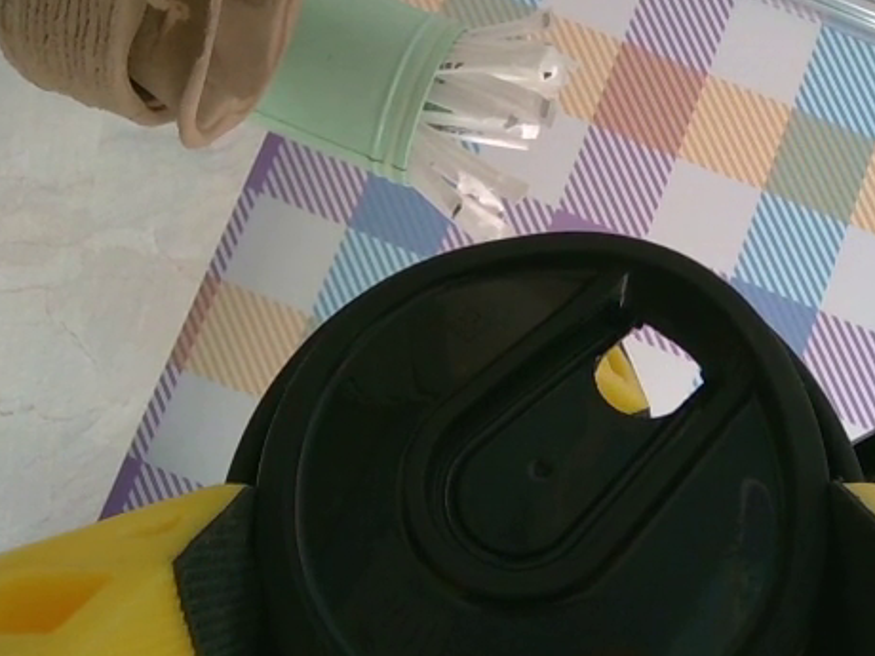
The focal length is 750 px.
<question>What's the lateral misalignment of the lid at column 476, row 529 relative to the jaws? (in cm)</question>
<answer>Left: 0.8 centimetres</answer>
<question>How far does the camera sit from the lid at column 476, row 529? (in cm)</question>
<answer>9.0 centimetres</answer>
